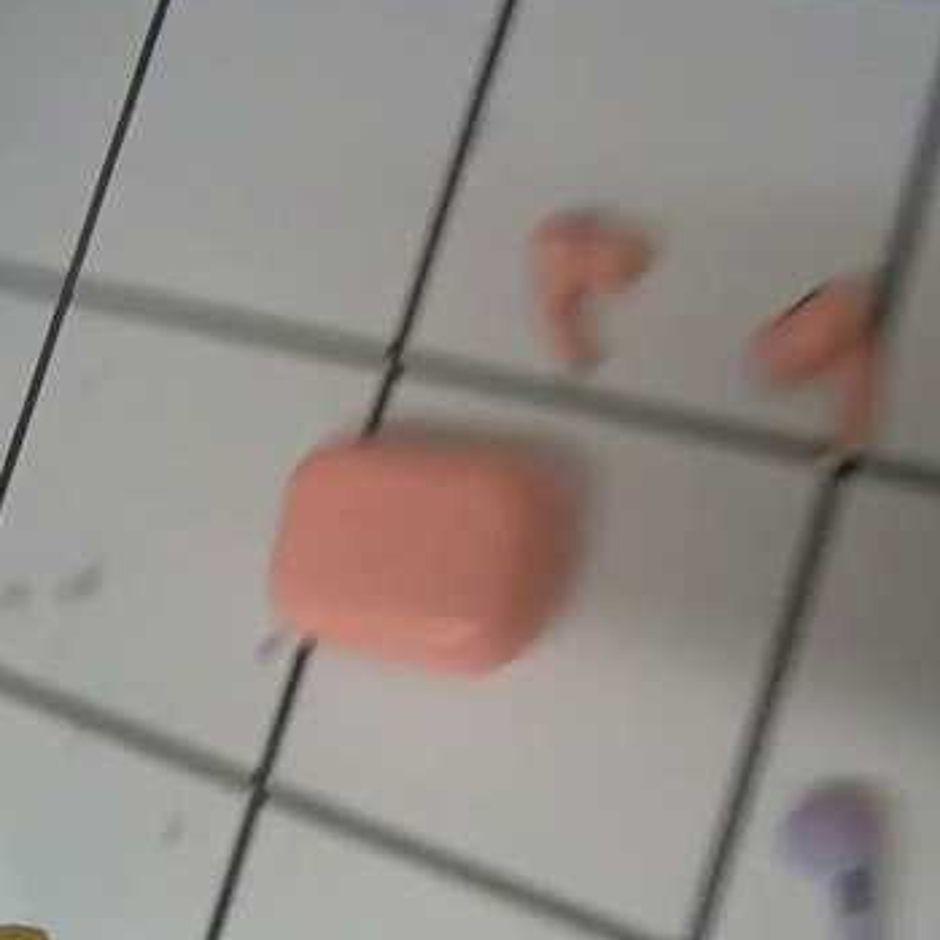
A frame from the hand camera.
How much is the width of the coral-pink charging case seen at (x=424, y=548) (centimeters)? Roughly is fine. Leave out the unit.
6
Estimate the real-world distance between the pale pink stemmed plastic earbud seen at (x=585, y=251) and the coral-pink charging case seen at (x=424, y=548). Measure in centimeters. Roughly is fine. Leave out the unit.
7
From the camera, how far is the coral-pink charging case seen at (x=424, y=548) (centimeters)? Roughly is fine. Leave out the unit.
21
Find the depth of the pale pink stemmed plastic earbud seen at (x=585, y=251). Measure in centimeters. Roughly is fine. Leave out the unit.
22
